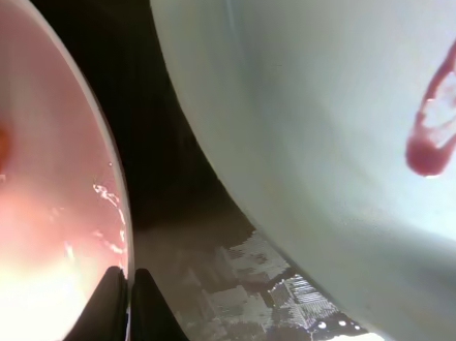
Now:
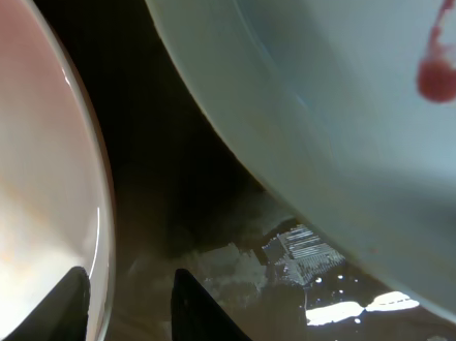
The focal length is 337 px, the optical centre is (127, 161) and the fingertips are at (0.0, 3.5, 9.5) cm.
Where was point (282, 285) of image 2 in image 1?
[287, 328]
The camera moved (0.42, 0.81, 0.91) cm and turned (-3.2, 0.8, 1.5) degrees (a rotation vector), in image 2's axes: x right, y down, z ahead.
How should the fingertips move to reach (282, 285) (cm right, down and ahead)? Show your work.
Same point in image 1: (287, 328)
Lens distortion: small, but there's too little parallax to triangulate reliably
Depth: about 9.7 cm
Right of the camera = (x - centre x) * depth / focal length = (282 - 127) * 9.7 / 337 = 4.5 cm
Down from the camera = (y - centre y) * depth / focal length = (285 - 161) * 9.7 / 337 = 3.6 cm
Offset = (right, down, depth) - fingertips = (4.5, 3.6, 9.7) - (0.0, 3.5, 9.5) = (4.5, 0.1, 0.2) cm
Between the fingers? maybe
